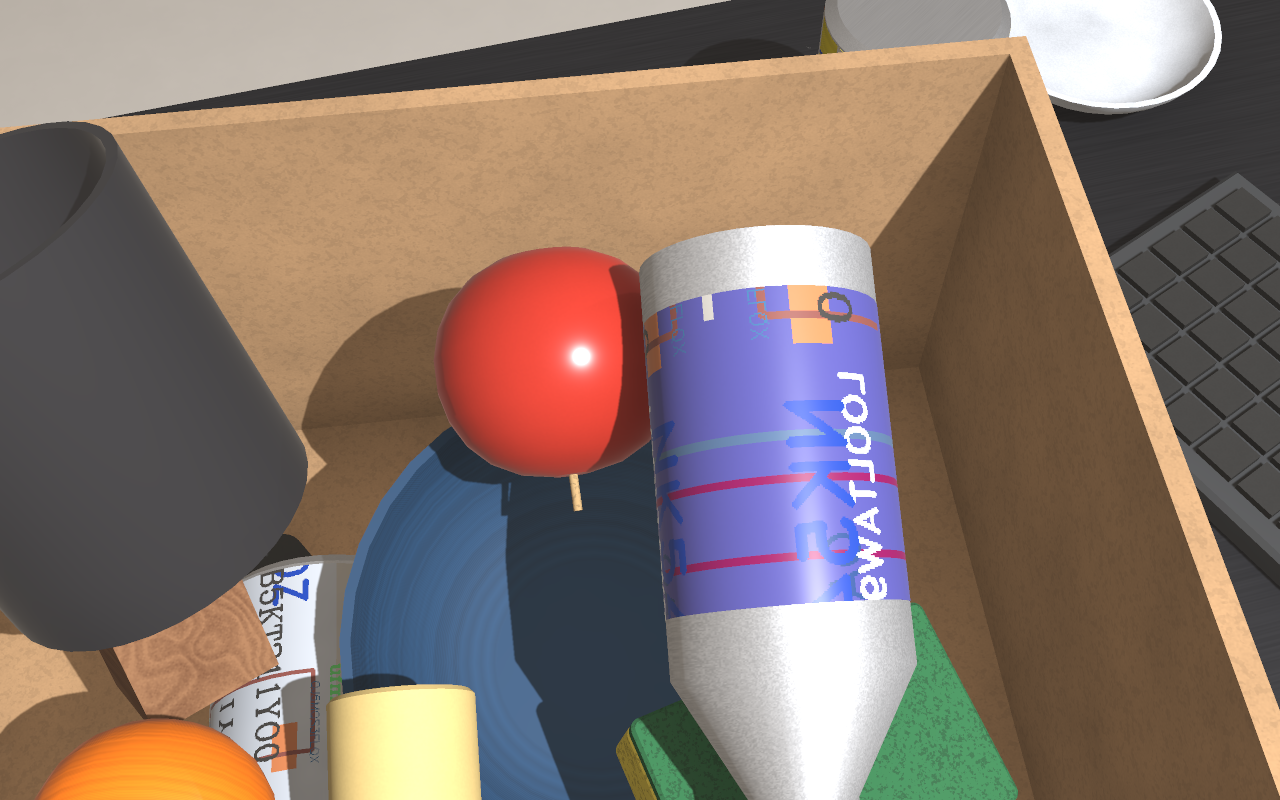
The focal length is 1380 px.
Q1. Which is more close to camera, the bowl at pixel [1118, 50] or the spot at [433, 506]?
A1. the spot at [433, 506]

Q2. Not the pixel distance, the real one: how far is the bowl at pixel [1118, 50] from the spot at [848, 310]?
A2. approximately 38.0 centimetres

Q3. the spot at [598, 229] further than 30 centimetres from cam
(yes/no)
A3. yes

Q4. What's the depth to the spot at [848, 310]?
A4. approximately 33.1 centimetres

